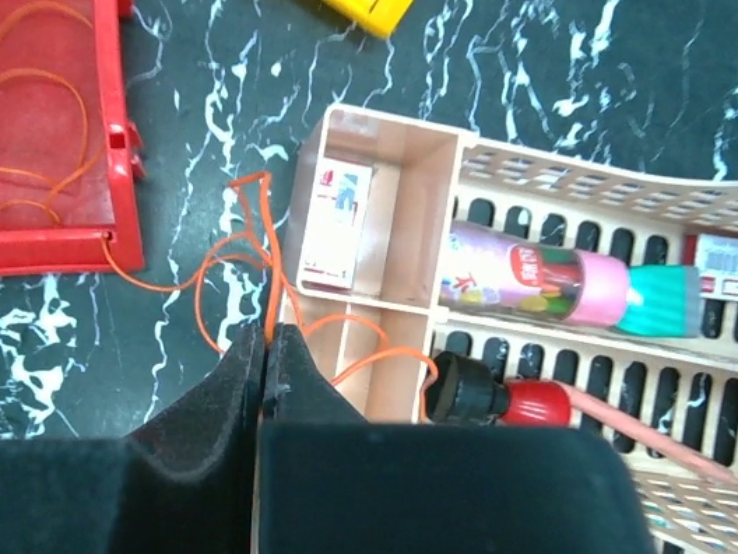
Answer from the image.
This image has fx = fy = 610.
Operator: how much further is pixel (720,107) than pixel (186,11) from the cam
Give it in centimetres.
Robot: 8.4 centimeters
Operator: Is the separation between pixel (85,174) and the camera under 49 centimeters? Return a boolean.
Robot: True
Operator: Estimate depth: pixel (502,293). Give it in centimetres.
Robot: 32.8 centimeters
